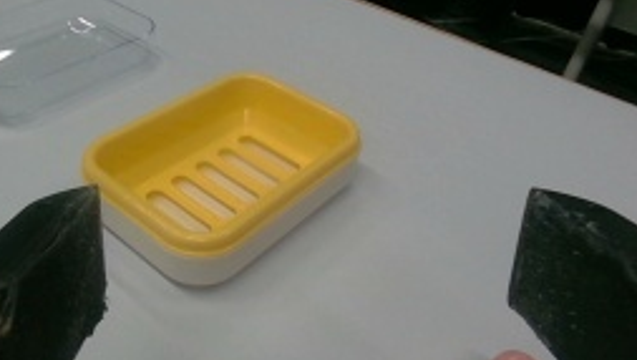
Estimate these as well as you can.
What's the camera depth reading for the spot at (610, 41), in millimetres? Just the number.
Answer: 1775
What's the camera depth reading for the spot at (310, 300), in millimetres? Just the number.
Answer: 250
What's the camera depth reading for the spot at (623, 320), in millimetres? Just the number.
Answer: 76
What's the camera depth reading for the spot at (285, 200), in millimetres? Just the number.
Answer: 248
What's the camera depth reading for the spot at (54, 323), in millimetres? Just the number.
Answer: 66
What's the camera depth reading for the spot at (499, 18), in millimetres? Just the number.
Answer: 1947
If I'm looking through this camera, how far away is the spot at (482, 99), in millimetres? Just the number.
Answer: 412
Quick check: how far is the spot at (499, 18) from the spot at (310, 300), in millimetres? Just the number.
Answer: 1900
